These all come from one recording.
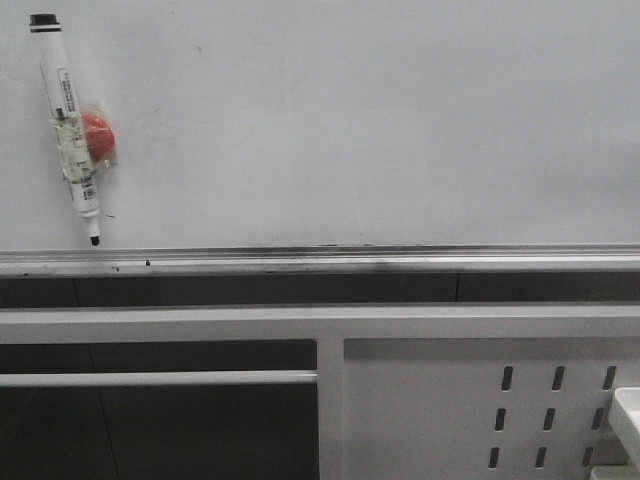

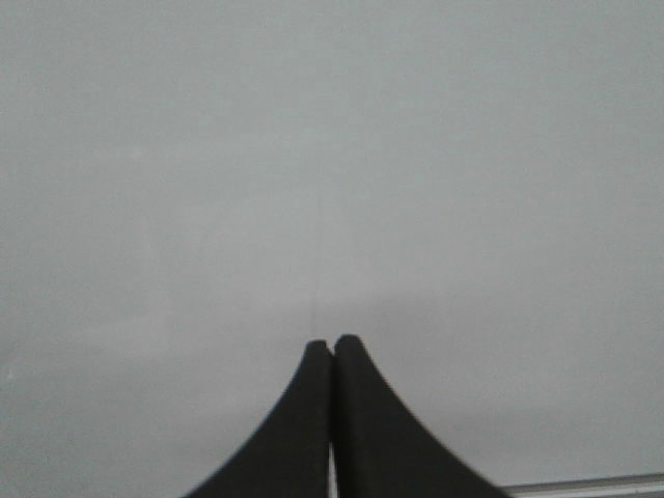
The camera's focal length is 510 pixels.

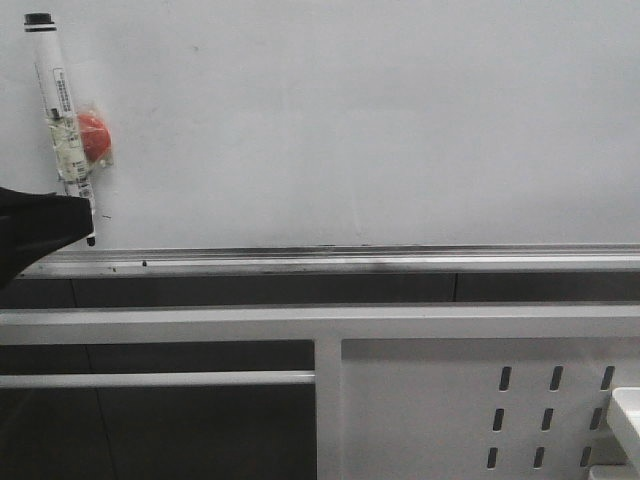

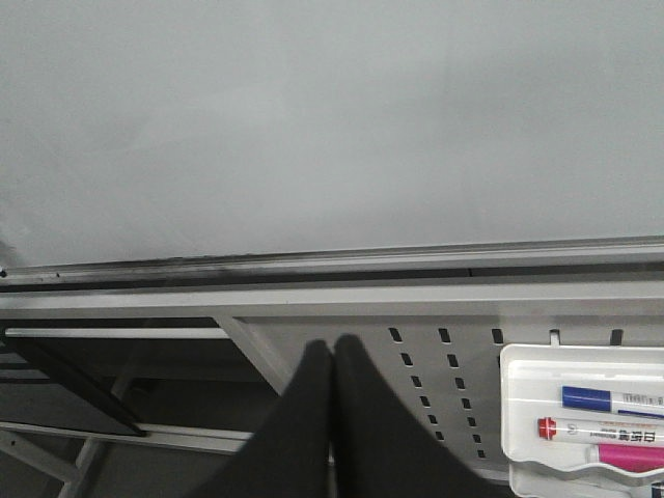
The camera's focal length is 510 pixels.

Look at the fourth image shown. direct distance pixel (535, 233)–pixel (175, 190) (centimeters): 21.5
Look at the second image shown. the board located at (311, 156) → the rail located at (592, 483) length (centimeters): 25.0
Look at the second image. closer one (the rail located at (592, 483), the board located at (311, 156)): board
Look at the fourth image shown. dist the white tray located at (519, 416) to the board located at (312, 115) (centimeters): 26.2
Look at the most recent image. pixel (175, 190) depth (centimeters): 31.6
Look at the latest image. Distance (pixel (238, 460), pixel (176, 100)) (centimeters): 22.8
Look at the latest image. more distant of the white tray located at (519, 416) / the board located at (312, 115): white tray
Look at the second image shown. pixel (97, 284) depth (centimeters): 26.1
